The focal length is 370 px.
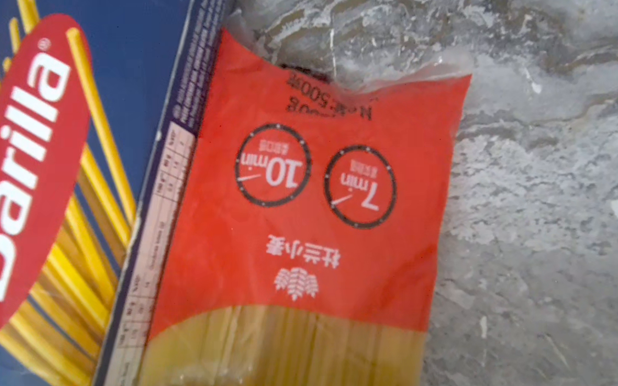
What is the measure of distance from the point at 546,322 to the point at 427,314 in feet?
0.143

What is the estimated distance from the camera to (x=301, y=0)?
0.488ft

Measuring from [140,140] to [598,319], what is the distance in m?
0.149

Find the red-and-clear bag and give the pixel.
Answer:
(305, 243)

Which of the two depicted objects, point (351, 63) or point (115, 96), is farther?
point (351, 63)

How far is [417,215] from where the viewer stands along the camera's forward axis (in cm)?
10.4

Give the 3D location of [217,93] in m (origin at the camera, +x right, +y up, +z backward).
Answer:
(-0.027, 0.027, -0.110)

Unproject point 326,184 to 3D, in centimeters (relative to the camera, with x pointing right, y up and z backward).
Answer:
(0.4, 0.2, -9.6)

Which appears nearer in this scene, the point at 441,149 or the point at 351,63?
the point at 441,149

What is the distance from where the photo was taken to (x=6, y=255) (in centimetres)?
8.8

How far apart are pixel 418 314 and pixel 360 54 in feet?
0.296

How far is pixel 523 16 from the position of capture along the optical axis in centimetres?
14.4

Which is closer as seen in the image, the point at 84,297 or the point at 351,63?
the point at 84,297

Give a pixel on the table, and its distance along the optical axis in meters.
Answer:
[591, 187], 0.129 meters

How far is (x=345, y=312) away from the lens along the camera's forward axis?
3.65 inches

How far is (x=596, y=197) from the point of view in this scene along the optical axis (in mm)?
128

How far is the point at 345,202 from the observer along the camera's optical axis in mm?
96

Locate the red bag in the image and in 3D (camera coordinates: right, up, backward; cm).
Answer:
[305,187], at (-0.1, 0.1, -9.5)

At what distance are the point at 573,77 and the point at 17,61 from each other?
178 millimetres

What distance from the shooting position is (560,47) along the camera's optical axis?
5.52 inches
